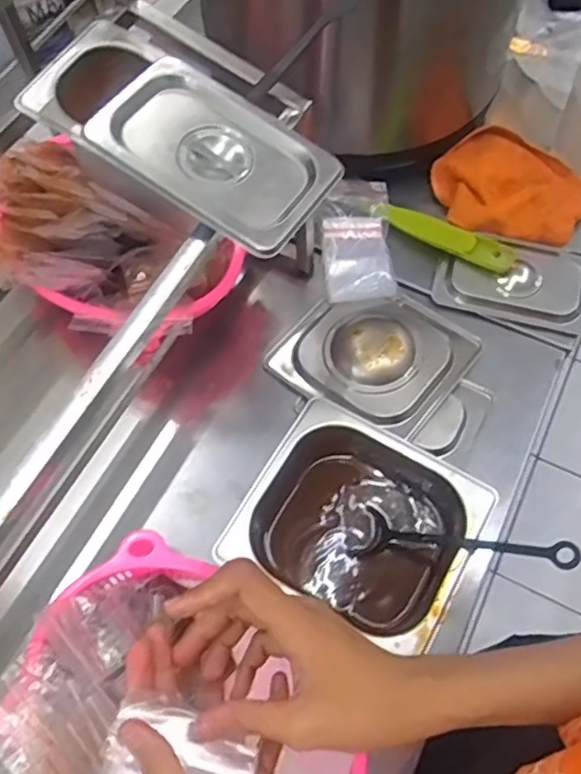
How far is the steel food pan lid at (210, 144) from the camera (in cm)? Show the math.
Edges: (119, 91), (310, 217)
True span ~ 17.1 cm
Span in pixels = sqrt((310 - 119)**2 + (217 - 91)**2) = 229 px
Focal length ~ 630 px
Depth = focal length * true span / span in pixels = 630 * 17.1 / 229 = 47.0 cm
